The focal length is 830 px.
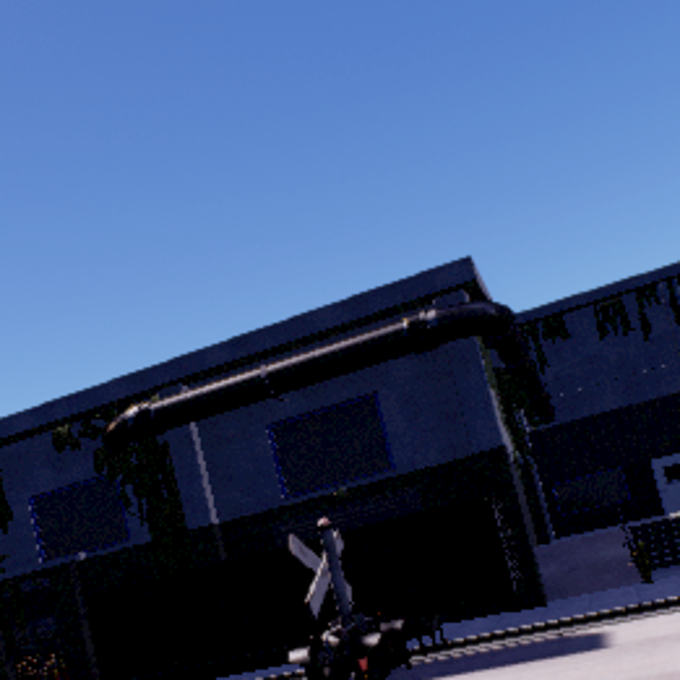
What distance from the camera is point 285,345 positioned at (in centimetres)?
2756

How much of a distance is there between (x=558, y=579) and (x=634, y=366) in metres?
29.7

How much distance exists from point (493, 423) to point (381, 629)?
2028 centimetres

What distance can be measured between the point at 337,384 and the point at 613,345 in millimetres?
31962

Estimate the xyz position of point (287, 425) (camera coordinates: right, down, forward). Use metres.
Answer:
(-1.80, 3.07, 28.07)

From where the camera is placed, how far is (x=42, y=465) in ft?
99.9

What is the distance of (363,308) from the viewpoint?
1053 inches

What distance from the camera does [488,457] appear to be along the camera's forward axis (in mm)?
25358

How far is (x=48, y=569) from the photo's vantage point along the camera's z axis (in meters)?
29.1

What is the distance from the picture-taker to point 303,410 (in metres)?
27.9

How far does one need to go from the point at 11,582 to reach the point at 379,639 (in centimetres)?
3094

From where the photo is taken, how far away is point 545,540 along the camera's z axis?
33.8 meters

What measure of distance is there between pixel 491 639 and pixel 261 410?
38.0ft

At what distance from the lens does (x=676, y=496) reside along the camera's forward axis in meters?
36.7

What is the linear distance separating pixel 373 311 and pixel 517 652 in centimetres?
1195

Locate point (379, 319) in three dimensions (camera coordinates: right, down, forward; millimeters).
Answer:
(1193, -433, 27469)

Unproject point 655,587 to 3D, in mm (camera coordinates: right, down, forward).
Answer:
(8601, 6874, 22390)

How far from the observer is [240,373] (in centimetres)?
2724
